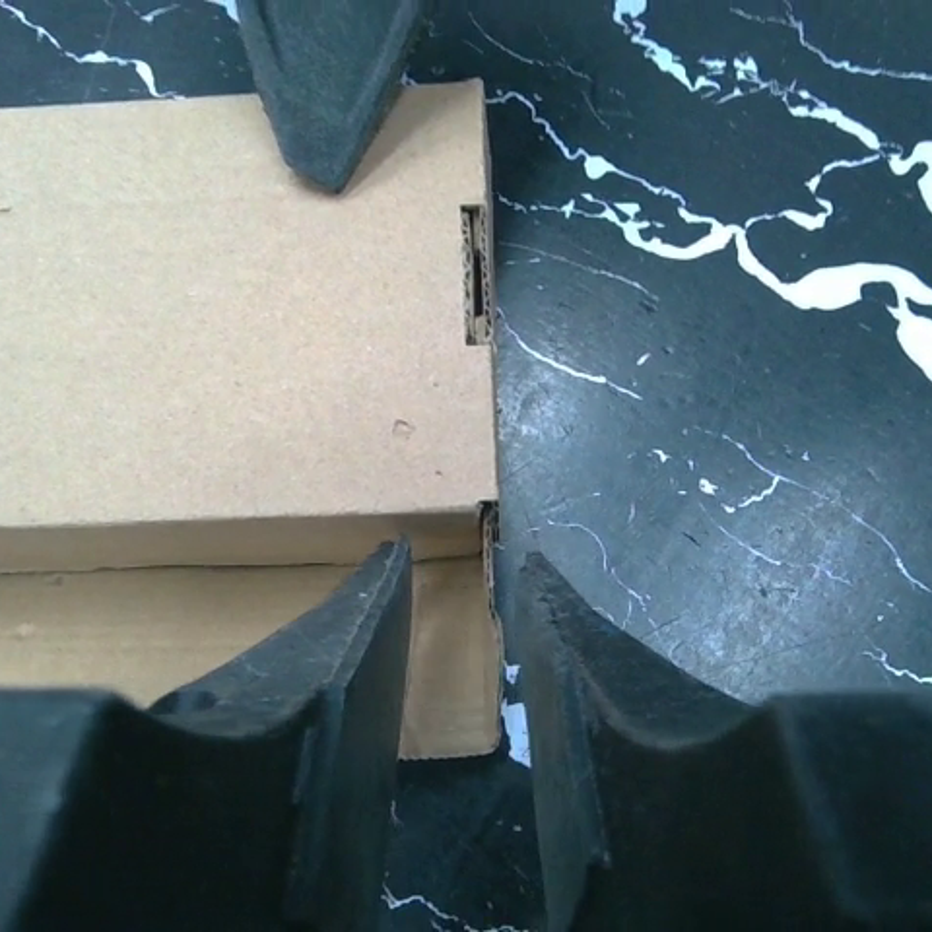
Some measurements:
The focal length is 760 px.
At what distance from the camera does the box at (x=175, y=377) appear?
~5.7 in.
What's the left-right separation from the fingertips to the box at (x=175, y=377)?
2.1 in left.
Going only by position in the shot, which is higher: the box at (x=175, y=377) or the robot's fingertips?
The box at (x=175, y=377).
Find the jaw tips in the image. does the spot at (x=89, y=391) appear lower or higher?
Higher.
